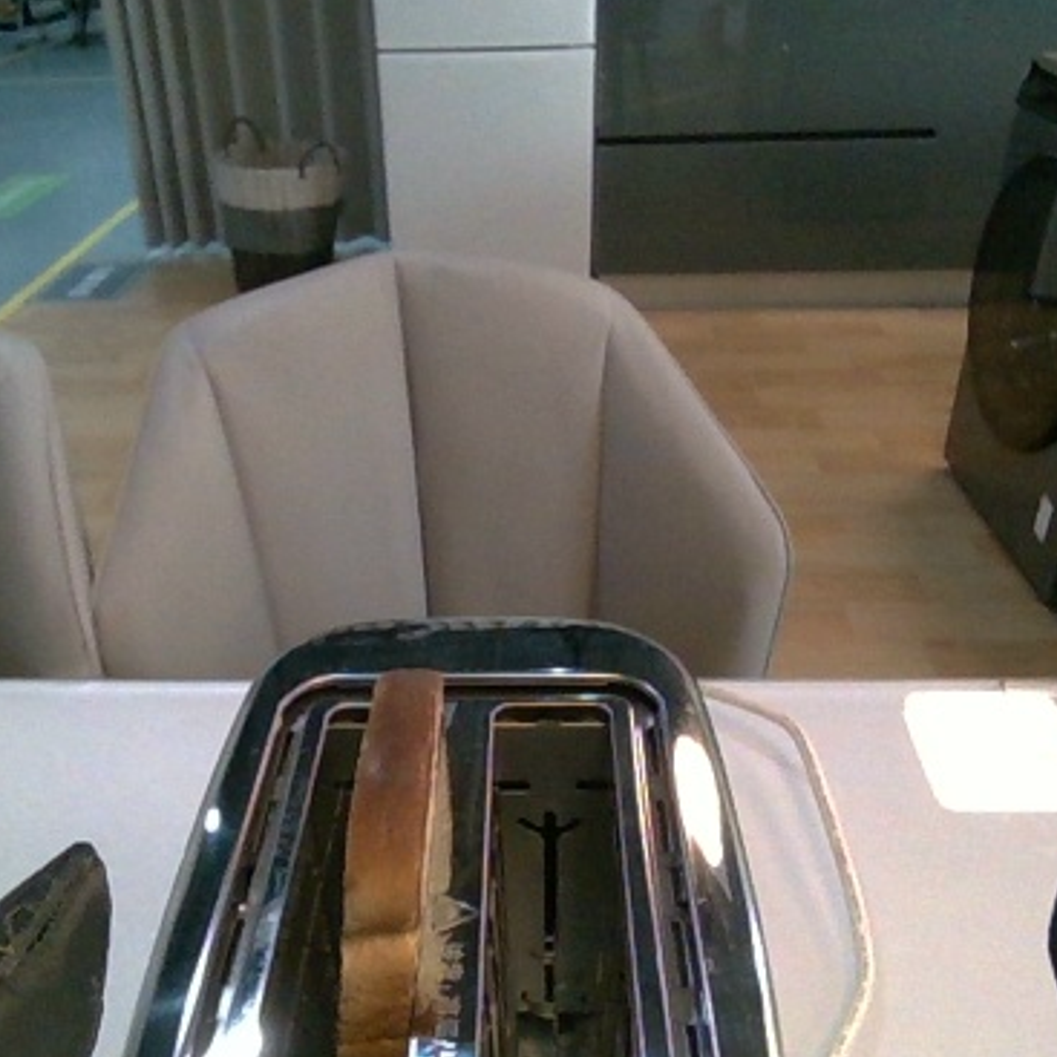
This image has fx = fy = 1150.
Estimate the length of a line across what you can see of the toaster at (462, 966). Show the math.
Physical span ≈ 15.3 cm
Edges: (151, 966), (767, 966)
Span in the image = 767 − 151 = 616 px
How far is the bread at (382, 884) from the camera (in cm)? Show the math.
Physical span ≈ 2.0 cm
Edges: (343, 882), (426, 887)
Span in the image = √((426 − 343)² + (887 − 882)²) = 83 px
Depth = focal length × physical span / span in the image = 1150 × 2.0 / 83 = 27.7 cm
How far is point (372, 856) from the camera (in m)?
0.274
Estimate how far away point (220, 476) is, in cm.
81.5
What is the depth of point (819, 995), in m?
0.500
